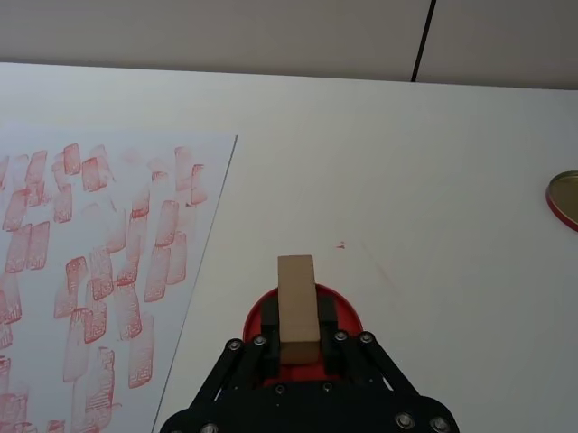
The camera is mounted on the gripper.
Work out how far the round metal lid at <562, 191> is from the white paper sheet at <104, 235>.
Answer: approx. 335 mm
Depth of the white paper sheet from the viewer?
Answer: approx. 245 mm
